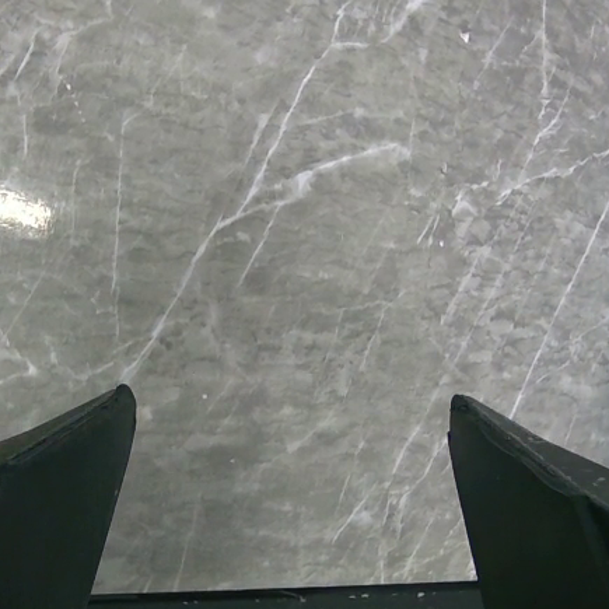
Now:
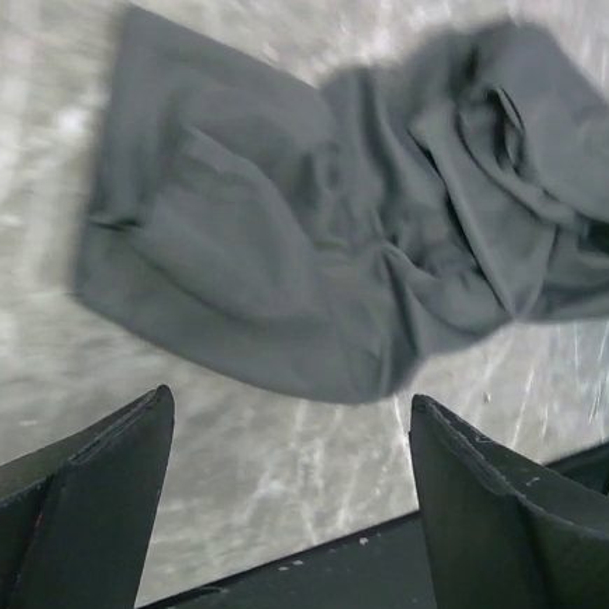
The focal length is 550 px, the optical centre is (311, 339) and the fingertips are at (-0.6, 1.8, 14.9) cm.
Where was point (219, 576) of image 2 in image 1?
[300, 584]
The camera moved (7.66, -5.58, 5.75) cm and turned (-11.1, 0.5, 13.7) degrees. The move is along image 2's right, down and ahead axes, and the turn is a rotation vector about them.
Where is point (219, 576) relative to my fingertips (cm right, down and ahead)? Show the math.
Match in image 1: (300, 584)
Lens distortion: small
Corrected for the turn = (300, 584) rotated by (11.1, -0.5, -13.7) degrees = (339, 463)
Parallax in x = 339 - 219 = 120 px
Pixels from centre = 339 - 311 = 28 px
Depth = (focal length * move right - pixels from centre * move ahead) / parallax = (550 * 7.66 - 28 * 5.75) / 120 = (4213 - 161) / 120 = 4052 / 120 = 33.8 cm
Right of the camera = (x - centre x) * depth / focal length = (219 - 311) * 33.8 / 550 = -5.7 cm
Down from the camera = (y - centre y) * depth / focal length = (576 - 339) * 33.8 / 550 = 14.6 cm
Offset = (right, down, depth) - fingertips = (-5.7, 14.6, 33.8) - (-0.6, 1.8, 14.9) = (-5.1, 12.8, 18.9) cm
Is that point where the fingertips would close? no
